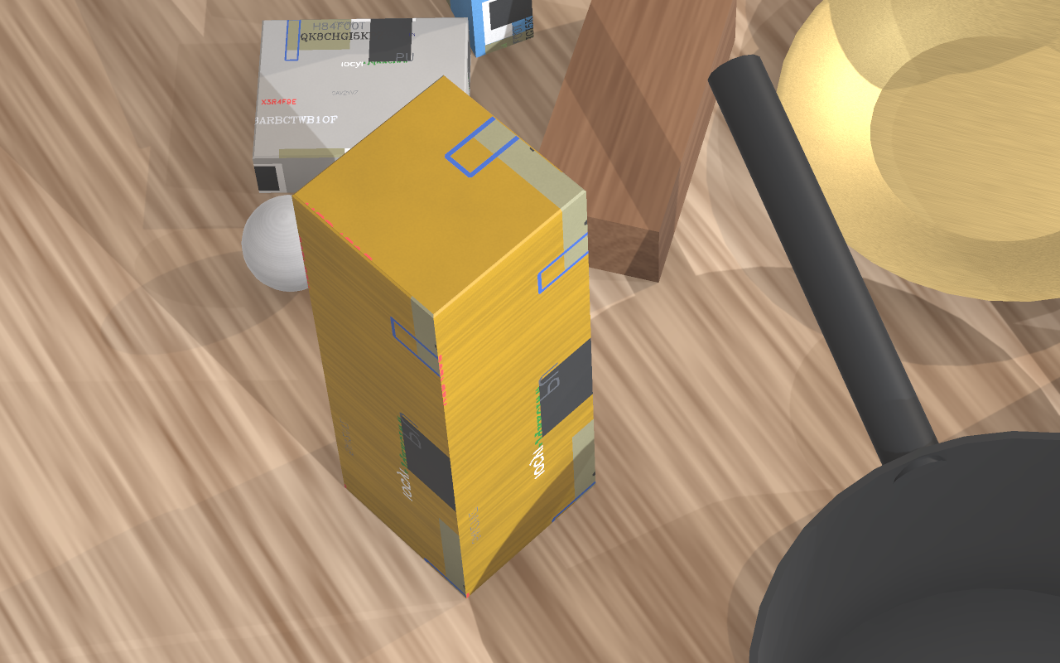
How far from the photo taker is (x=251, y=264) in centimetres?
119.7

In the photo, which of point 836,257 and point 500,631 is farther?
point 500,631

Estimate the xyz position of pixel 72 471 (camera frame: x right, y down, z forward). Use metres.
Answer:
(-0.184, 0.056, 1.176)

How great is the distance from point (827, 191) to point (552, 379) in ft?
0.659

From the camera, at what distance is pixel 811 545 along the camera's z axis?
103.0cm

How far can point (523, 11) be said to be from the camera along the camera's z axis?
1265 mm

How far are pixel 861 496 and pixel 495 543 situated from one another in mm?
161

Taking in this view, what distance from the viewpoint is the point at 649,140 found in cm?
120.6

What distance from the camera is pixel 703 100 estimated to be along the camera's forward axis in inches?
48.19

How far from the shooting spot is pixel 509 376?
1039mm

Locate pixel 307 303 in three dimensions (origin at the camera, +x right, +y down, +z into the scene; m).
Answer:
(-0.092, -0.012, 1.214)

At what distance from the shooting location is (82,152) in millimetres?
1259

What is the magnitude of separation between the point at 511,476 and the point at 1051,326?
0.249 meters

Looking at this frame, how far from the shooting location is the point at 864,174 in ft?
4.037

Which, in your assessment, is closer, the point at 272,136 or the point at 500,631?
the point at 500,631

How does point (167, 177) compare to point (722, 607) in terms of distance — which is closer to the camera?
point (722, 607)

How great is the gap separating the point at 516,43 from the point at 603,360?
16.7 centimetres
